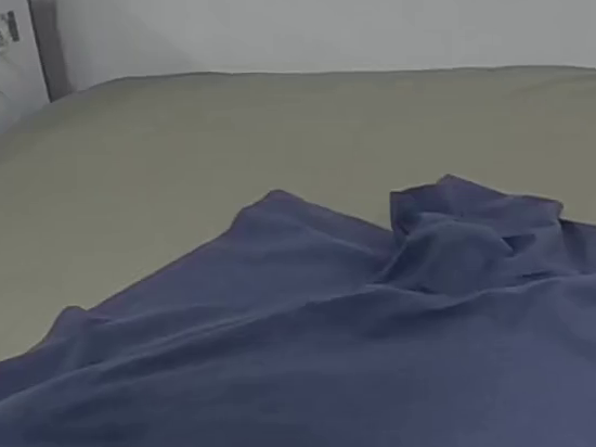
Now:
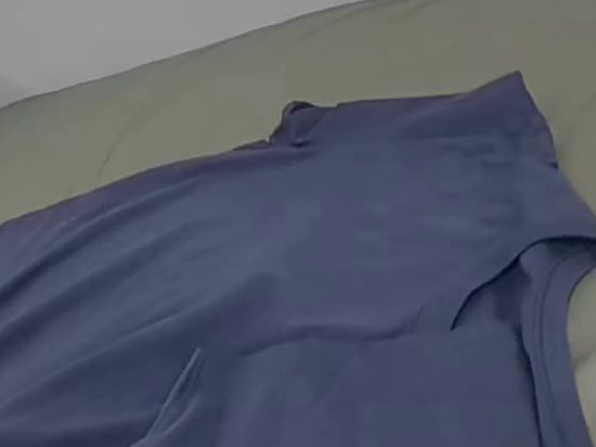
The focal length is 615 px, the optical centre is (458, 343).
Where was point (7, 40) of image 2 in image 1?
[188, 9]
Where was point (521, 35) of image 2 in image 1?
out of view
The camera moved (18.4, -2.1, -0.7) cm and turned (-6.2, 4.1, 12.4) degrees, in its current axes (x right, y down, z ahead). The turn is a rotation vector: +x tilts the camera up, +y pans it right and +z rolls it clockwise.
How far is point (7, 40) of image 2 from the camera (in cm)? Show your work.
Same point in image 1: (188, 9)
Lens distortion: too large to triangulate
Depth by eye ≈ 102.9 cm
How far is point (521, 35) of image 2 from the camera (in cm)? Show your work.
Same point in image 1: out of view, so can't triangulate
Depth by eye ≈ 65.5 cm
